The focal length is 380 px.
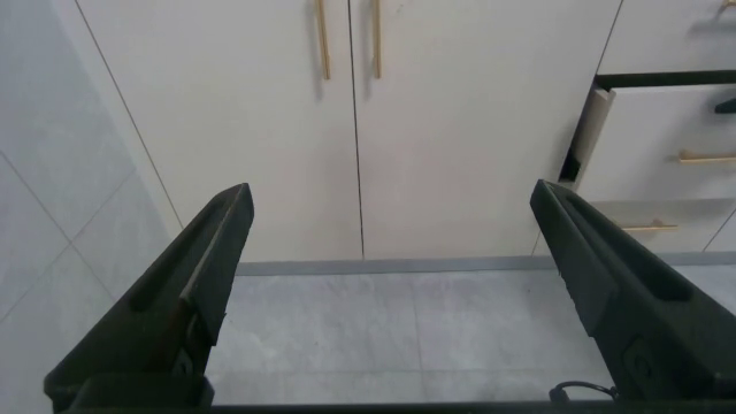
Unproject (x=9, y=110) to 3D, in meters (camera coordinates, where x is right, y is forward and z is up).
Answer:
(-0.483, 0.499, 0.134)

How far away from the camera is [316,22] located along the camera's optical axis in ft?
1.862

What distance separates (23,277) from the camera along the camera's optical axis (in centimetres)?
52.2

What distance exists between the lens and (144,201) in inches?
31.42

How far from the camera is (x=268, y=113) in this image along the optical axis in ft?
2.223

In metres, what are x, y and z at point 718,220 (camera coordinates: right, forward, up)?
(0.813, 0.846, -0.024)

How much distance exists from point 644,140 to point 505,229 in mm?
322

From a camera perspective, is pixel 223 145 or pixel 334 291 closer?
pixel 223 145

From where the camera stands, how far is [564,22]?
562mm

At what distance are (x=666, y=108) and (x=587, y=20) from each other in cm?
24.8

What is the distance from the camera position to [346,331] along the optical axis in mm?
958

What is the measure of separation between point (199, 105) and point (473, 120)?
0.496 meters

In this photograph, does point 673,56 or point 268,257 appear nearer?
point 673,56

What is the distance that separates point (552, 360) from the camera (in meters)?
0.863

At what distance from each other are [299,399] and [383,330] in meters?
0.257

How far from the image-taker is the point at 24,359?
527mm

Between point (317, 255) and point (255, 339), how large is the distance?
0.895ft

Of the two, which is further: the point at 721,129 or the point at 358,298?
the point at 358,298

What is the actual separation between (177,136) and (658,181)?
3.211 ft

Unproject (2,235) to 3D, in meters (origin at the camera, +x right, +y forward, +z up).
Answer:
(-0.486, 0.492, -0.034)

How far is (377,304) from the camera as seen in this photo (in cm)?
101.4
